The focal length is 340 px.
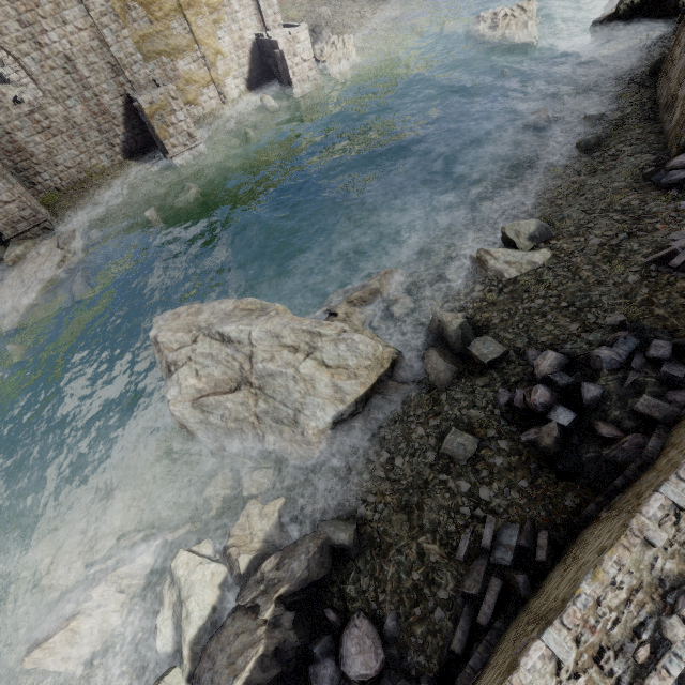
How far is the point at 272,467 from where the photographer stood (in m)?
9.63

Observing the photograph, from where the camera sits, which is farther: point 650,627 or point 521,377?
point 521,377

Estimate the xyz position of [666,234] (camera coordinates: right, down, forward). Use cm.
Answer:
(774, -257, 819)

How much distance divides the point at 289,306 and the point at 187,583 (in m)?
9.51

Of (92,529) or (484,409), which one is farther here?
(92,529)

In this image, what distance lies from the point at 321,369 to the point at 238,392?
7.98 feet

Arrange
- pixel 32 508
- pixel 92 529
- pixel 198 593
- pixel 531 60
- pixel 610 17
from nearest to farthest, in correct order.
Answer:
pixel 198 593
pixel 92 529
pixel 32 508
pixel 610 17
pixel 531 60

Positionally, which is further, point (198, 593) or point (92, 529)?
point (92, 529)

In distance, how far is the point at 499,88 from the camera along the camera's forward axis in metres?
18.6

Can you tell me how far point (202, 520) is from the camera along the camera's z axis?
375 inches

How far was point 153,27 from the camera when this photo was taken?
1959cm

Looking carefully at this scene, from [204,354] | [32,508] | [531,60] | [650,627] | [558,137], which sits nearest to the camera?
[650,627]

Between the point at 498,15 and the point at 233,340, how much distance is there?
2534 cm

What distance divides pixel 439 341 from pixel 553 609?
21.0 ft

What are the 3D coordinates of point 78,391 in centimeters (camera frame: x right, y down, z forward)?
(-1096, 202, 1423)

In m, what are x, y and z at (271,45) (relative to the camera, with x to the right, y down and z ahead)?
(-4.55, -18.98, 21.89)

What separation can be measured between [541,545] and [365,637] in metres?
3.30

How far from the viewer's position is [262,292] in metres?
15.0

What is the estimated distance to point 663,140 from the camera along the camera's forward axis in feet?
35.7

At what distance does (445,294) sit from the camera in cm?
1072

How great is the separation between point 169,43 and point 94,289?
1561 cm

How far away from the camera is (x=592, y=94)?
14.7 meters

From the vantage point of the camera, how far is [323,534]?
7141mm
